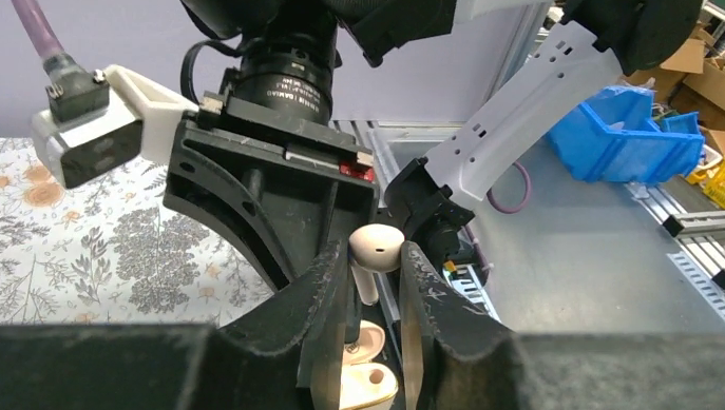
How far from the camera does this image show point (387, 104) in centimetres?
78.1

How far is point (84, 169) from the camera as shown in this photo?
219mm

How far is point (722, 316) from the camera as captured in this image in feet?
1.987

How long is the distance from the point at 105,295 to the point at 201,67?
33.4 cm

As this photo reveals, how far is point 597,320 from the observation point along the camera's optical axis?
0.565 metres

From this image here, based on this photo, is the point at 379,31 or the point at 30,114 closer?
the point at 379,31

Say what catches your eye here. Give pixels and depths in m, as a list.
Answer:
- white earbud (378, 248): 0.135 m

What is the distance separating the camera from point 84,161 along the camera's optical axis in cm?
21.4

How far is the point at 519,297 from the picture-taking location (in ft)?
1.871

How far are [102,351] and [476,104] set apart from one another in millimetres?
849

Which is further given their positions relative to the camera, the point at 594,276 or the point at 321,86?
the point at 594,276

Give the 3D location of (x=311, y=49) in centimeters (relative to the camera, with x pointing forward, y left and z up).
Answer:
(26.3, 2.9, 9.1)

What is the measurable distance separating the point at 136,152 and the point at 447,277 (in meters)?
0.426

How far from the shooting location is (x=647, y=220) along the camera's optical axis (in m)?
0.732

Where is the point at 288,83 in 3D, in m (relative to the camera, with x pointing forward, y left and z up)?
(0.245, 0.040, 0.065)

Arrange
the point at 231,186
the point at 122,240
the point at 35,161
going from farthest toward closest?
the point at 35,161, the point at 122,240, the point at 231,186

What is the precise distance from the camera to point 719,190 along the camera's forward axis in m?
2.289

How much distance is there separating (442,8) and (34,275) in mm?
482
